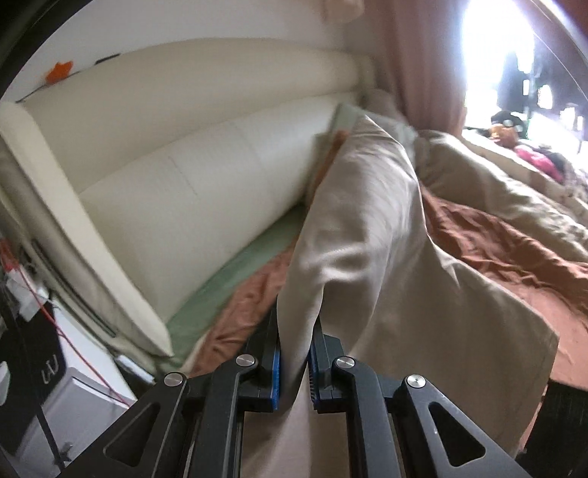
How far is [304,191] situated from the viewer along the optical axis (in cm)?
80.5

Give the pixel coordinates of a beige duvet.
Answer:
(519,197)

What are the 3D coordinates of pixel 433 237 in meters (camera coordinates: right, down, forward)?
(0.471, -0.013, 0.688)

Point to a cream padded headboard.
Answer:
(170, 189)

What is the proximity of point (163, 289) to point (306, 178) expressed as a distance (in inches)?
22.60

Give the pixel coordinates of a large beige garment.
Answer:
(386, 265)

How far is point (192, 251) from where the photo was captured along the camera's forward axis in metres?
0.512

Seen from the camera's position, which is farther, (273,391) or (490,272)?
(490,272)

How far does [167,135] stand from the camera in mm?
423

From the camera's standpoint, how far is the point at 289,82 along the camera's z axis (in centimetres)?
66.5

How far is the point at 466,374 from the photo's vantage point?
0.448 ft

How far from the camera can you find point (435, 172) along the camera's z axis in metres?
0.862

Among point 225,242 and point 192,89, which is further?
point 225,242

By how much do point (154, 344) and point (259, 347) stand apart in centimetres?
48.2

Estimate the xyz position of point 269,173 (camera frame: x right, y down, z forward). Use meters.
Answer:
(-0.069, -0.191, 0.654)

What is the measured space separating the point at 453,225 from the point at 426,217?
0.429ft

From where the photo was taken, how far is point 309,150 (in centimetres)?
79.0

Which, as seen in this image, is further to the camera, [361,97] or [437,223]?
[361,97]

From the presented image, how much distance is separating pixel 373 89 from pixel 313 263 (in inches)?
54.32
